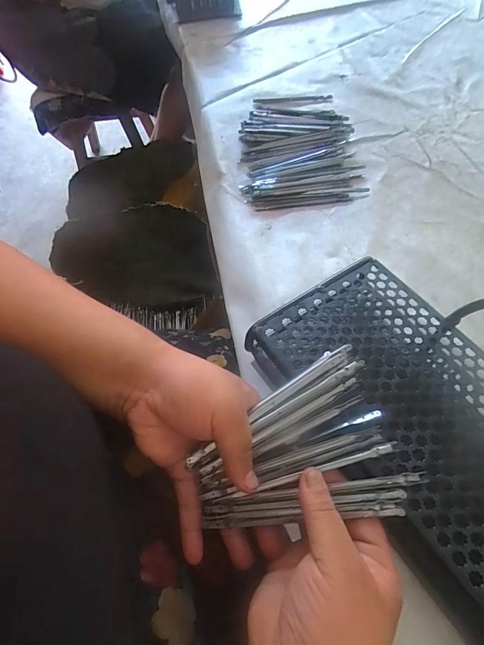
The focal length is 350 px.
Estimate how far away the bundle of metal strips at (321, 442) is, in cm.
24.6
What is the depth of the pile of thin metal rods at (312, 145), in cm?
53.4
